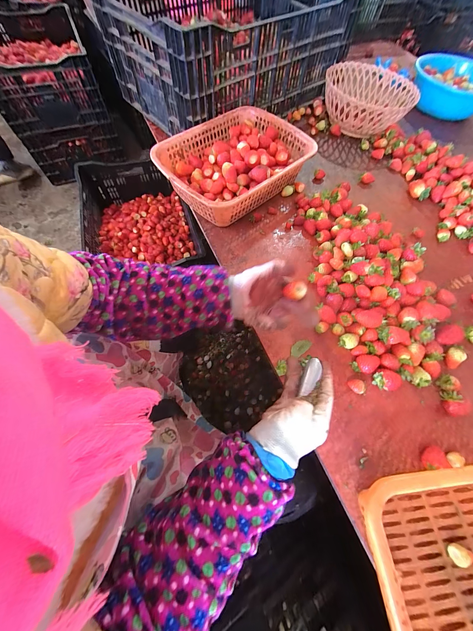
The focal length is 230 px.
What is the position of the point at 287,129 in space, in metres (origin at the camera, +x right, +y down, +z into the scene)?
(0.125, -0.457, 0.541)

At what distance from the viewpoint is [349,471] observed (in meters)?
0.339

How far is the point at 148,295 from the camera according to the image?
322 mm

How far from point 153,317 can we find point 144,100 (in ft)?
2.317

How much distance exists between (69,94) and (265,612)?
1.671 meters

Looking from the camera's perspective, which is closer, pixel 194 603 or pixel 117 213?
pixel 194 603

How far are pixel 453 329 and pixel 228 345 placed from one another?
1.612 feet

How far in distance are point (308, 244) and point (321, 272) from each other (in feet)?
0.312

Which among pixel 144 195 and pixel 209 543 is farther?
pixel 144 195

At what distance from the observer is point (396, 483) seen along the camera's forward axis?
264 millimetres

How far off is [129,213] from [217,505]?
1065mm

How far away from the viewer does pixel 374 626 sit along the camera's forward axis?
30.5 cm

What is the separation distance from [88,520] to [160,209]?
108.4 centimetres

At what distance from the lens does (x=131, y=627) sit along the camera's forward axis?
8.31 inches

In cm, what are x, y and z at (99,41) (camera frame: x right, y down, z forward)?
(-66.7, -134.0, 107.1)

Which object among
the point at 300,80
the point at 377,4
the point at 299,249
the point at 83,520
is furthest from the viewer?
the point at 377,4

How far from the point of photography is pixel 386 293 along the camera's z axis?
1.335 feet

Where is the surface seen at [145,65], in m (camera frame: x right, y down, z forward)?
(-0.219, -0.610, 0.535)

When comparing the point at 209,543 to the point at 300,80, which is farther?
the point at 300,80

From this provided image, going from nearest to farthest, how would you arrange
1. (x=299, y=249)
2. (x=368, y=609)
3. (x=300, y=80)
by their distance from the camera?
(x=368, y=609)
(x=299, y=249)
(x=300, y=80)

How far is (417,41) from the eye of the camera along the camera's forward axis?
4.542 ft

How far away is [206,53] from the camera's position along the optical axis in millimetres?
442

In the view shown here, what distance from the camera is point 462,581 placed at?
296mm
